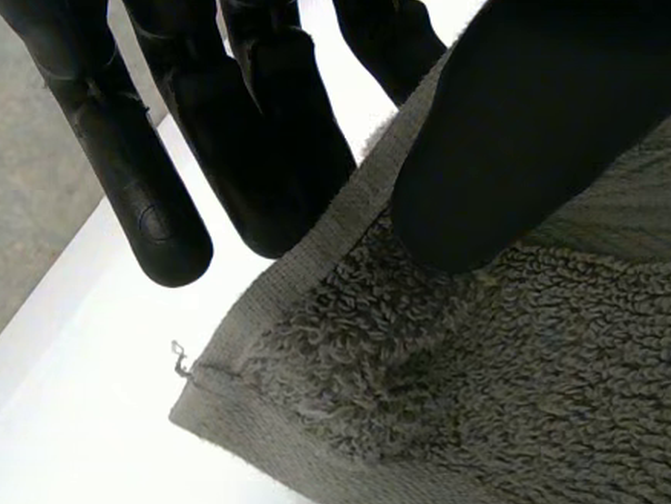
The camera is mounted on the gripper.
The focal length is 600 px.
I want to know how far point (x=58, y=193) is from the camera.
574 mm
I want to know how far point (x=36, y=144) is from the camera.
555 mm
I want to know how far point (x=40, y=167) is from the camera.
561 mm
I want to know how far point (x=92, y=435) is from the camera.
311 mm
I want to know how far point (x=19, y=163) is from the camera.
552 mm
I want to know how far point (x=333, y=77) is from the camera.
376 mm
